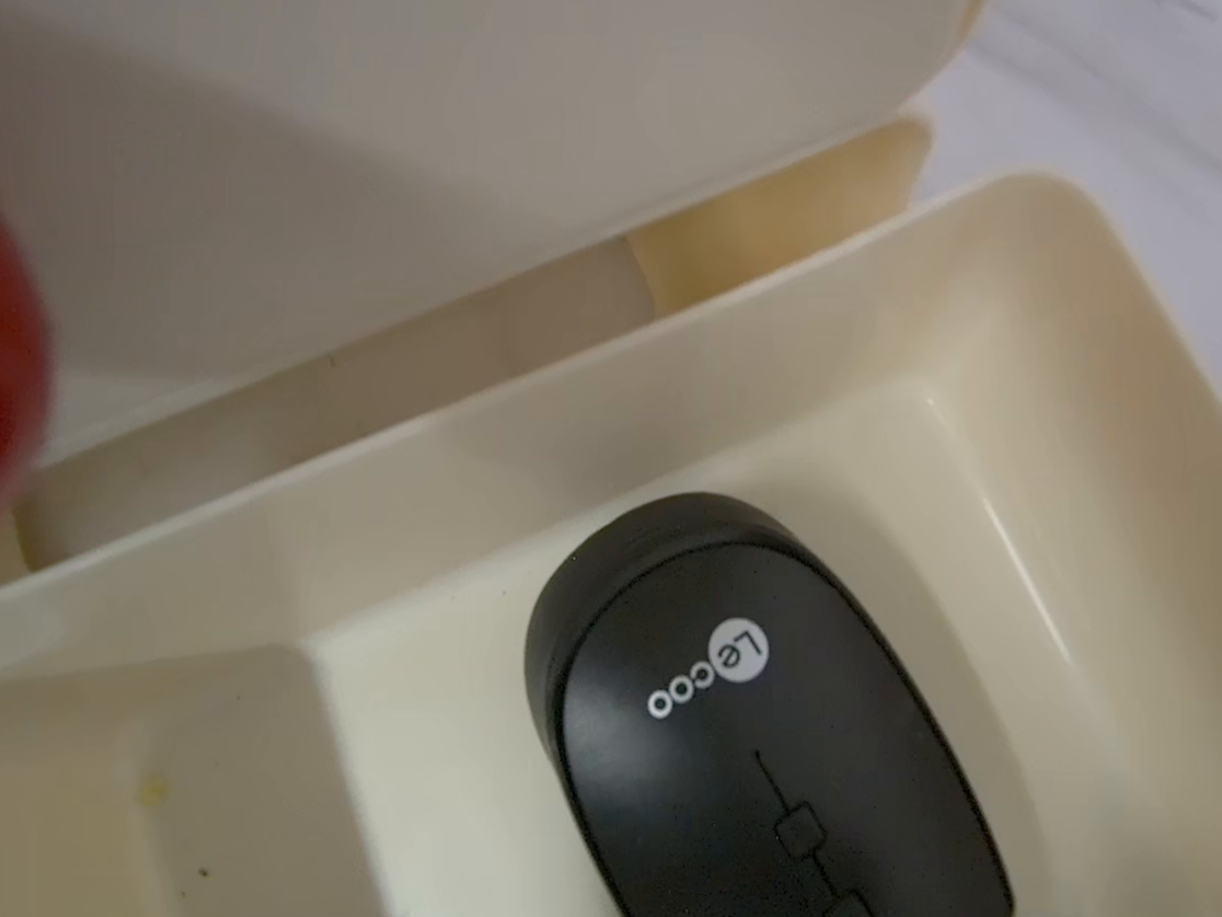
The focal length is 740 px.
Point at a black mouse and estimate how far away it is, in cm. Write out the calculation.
Location: (763, 780)
Opposite edges: (610, 890), (927, 709)
Span in the image = √((927 - 610)² + (890 - 709)²) = 365 px
True span ≈ 5.5 cm
Depth = focal length × true span / span in the image = 740 × 5.5 / 365 = 11.2 cm
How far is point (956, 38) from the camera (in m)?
0.073
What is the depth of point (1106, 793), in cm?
14.4
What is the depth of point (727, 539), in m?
0.119
